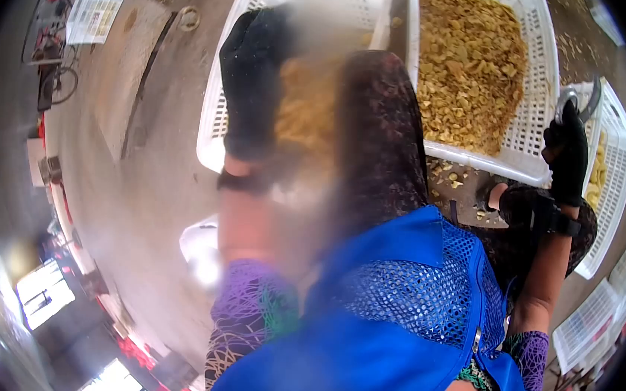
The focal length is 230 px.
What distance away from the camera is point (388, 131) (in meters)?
0.275

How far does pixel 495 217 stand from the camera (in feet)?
1.910

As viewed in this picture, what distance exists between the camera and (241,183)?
0.859ft

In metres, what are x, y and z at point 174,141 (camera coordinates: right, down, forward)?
(-0.680, -0.263, 0.954)

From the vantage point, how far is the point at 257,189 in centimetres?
26.8

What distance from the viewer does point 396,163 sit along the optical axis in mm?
292

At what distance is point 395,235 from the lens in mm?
283

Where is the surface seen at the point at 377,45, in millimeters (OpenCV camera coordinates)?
(121, -273, 342)

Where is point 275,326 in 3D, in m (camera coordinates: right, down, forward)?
(-0.037, 0.134, 0.203)

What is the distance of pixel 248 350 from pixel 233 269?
113 millimetres

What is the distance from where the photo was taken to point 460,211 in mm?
618

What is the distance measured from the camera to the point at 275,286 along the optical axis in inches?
9.58

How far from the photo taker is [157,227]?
1.198m
